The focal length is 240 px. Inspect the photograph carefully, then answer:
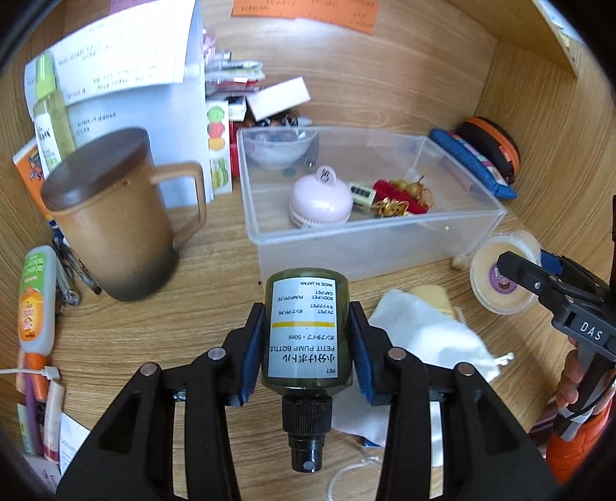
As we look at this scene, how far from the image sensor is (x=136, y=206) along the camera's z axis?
115 mm

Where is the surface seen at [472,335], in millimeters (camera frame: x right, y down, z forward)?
(105, 55, 118)

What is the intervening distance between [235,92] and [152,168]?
12.8 centimetres

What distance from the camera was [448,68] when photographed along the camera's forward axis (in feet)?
0.978

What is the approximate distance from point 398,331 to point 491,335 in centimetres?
14.3

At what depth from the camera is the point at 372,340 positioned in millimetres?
86

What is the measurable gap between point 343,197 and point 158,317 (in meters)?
0.191

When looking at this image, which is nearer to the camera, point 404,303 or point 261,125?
point 404,303

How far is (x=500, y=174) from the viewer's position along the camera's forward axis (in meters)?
0.327

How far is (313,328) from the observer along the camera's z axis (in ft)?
0.291

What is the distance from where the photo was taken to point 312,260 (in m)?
0.156

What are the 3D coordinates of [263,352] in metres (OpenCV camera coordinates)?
(-0.019, 0.043, 0.092)

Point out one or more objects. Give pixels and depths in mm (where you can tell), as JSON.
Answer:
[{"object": "green bottle", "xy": [306, 332], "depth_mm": 88}, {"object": "clear bin", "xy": [370, 239]}]

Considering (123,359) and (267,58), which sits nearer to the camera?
(123,359)

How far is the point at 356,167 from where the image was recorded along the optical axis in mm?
294

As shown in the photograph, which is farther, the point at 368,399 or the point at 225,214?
the point at 225,214

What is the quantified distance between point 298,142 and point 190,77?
14.1 cm

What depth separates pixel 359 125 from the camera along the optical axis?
14.56 inches
